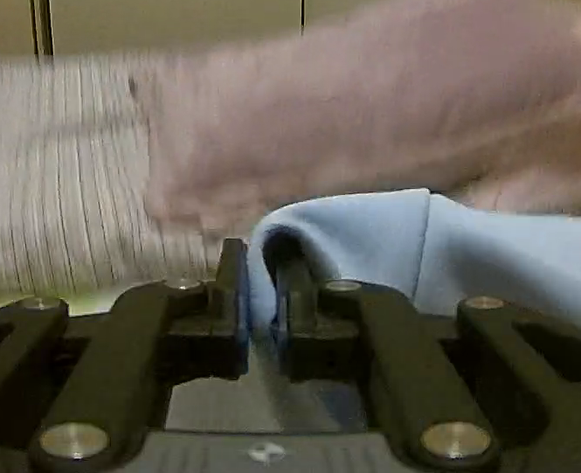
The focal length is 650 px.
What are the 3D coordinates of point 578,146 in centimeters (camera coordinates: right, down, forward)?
(45.0, -12.4, 93.9)

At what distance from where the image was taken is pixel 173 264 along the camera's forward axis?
803 millimetres

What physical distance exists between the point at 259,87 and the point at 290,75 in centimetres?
5.7

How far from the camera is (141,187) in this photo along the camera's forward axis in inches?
32.08

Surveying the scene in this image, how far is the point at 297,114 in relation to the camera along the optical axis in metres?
0.873

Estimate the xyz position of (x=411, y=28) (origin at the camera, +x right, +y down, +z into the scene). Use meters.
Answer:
(0.196, -0.328, 0.994)

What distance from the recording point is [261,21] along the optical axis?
2180 millimetres

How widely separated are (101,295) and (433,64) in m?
0.566

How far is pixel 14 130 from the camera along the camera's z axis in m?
0.958

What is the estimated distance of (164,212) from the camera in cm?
80.6

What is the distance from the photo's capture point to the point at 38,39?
195.3cm

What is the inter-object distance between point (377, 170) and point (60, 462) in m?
0.824

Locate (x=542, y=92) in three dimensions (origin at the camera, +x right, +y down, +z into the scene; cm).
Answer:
(37.3, -19.9, 89.3)

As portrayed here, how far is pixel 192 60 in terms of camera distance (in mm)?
1005

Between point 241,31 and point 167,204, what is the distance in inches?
60.13

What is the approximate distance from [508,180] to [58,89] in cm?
78.3

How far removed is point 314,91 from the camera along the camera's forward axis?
899 mm
